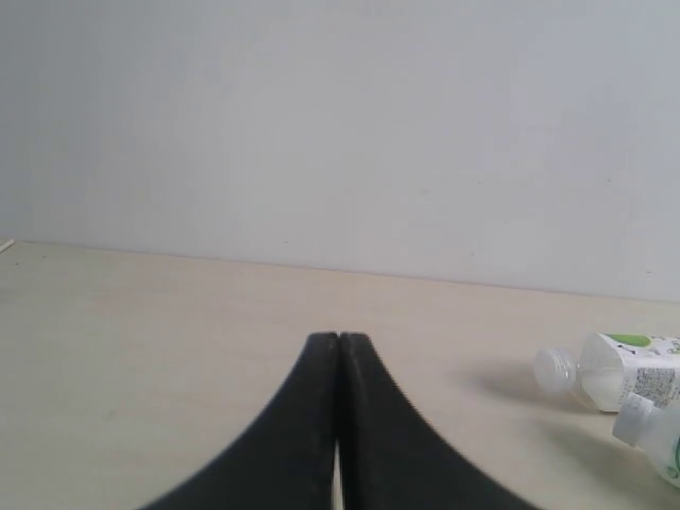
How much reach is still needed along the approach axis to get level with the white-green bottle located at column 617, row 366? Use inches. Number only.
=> 11.9
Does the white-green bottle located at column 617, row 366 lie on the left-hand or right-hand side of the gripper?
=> right
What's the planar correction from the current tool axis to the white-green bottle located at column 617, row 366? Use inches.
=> right: 9.8 and down: 8.2
